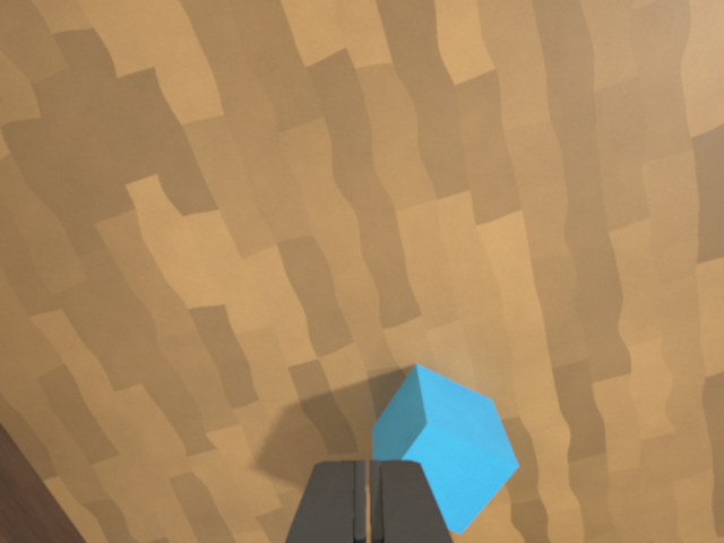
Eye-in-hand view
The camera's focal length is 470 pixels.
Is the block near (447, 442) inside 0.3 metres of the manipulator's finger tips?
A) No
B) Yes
B
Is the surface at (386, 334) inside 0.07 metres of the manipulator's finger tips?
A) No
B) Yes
A
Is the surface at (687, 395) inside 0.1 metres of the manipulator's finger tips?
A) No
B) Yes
A
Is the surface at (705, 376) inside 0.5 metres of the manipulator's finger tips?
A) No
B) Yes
B
